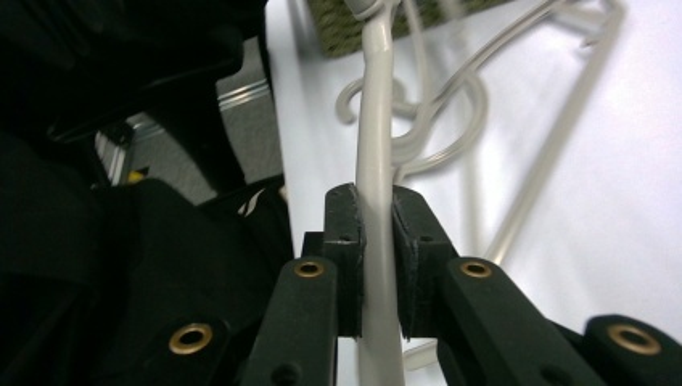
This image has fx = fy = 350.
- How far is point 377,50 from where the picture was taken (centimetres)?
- About 10.1 centimetres
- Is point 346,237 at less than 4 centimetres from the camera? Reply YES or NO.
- NO
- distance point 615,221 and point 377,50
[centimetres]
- About 20.3 centimetres
